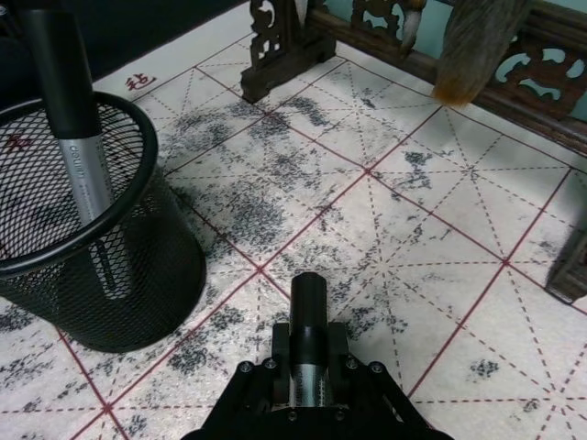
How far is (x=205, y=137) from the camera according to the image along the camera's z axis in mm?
269

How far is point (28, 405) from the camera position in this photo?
0.559ft

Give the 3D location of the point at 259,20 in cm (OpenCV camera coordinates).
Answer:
(-2.3, -14.1, 25.3)

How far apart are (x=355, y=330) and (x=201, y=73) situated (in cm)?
25.3

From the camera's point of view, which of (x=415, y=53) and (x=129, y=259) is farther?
(x=415, y=53)

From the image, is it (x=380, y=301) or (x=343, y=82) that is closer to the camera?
(x=380, y=301)

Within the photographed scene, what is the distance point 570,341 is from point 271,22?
268 mm

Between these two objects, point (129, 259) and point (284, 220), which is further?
point (284, 220)

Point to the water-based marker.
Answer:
(309, 307)

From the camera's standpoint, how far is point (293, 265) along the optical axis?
8.13 inches

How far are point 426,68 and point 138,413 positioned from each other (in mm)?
240

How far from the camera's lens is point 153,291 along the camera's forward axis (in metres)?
0.159

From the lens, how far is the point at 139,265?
5.63 inches

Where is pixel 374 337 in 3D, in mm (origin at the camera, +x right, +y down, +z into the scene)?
(42, 60, 182)

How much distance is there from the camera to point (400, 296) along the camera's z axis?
7.60 inches

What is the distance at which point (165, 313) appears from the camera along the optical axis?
176mm

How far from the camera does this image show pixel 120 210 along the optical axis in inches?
4.56

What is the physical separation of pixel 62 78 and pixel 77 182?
1.59 inches
